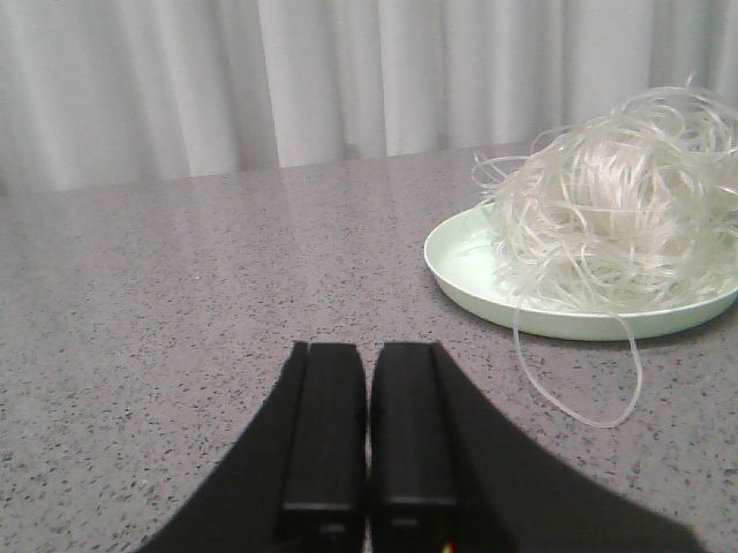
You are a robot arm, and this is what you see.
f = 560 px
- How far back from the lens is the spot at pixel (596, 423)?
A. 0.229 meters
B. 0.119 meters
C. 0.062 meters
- A. 0.229 meters
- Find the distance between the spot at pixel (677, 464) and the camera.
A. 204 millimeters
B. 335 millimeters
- A. 204 millimeters
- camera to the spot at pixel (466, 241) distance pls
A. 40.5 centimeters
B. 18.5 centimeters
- A. 40.5 centimeters
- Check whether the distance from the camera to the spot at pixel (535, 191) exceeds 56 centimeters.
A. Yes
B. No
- B. No
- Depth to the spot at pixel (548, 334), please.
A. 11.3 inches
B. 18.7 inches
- A. 11.3 inches
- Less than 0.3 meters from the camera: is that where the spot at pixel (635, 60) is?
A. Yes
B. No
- B. No
